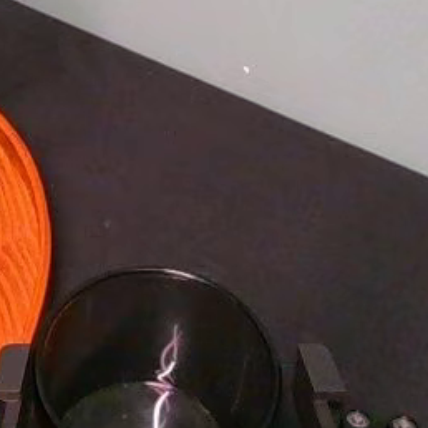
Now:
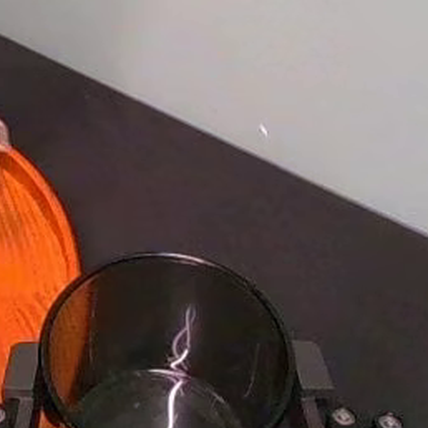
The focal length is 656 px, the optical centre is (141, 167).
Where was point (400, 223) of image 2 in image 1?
[390, 162]
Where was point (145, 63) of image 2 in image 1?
[120, 5]
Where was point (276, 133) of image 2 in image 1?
[259, 73]
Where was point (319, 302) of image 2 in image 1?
[306, 246]
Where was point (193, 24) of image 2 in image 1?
out of view
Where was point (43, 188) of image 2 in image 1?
[12, 136]
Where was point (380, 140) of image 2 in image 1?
[368, 75]
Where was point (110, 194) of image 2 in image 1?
[84, 142]
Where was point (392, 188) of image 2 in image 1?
[381, 126]
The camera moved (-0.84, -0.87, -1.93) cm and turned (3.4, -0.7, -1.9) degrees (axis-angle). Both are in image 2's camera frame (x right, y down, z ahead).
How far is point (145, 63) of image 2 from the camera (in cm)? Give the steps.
Match in image 1: (120, 5)
Lens distortion: small
With the camera's turn undone = (120, 5) rotated by (-3.4, 0.7, 1.9) degrees = (133, 45)
Disparity in y = 45 - 63 = -18 px
Pixels from centre = 45 - 167 = -122 px
Depth = (focal length * move down - pixels from centre * move ahead) / disparity = (656 * (-0.87) - (-122) * (-1.93)) / (-18) = (-570.72 - 235.46) / (-18) = -806.18 / (-18) = 44.8 cm
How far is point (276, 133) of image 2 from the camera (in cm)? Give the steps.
Match in image 1: (259, 73)
Lens distortion: small
With the camera's turn undone = (259, 73) rotated by (-3.4, 0.7, 1.9) degrees = (269, 116)
Disparity in y = 116 - 133 = -17 px
Pixels from centre = 116 - 167 = -51 px
Depth = (focal length * move down - pixels from centre * move ahead) / disparity = (656 * (-0.87) - (-51) * (-1.93)) / (-17) = (-570.72 - 98.43) / (-17) = -669.15 / (-17) = 39.4 cm
